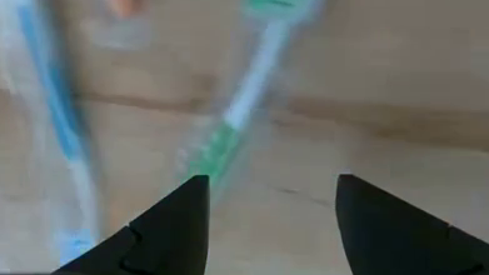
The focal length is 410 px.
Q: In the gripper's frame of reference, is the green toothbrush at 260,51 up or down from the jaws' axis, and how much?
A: Up 3.4 centimeters.
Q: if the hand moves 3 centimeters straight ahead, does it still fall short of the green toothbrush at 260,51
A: No.
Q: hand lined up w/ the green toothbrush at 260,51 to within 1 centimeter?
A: No.
